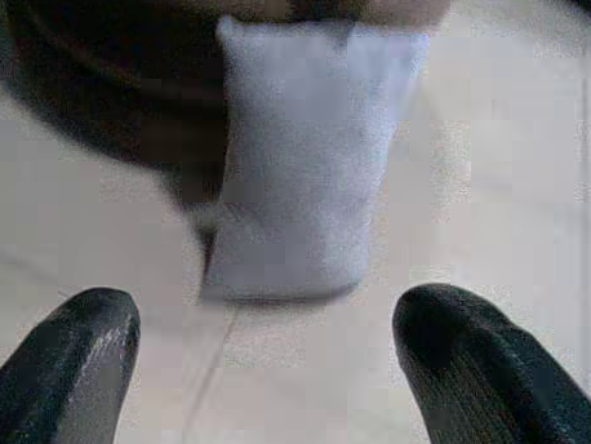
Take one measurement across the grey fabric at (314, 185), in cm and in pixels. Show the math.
Real span ≈ 39.6 cm
Opposite edges: (308, 297), (323, 22)
Apparent span = √((323 − 308)² + (297 − 22)²) = 275 px
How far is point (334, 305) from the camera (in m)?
0.835
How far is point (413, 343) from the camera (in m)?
0.098
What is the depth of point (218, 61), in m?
0.711
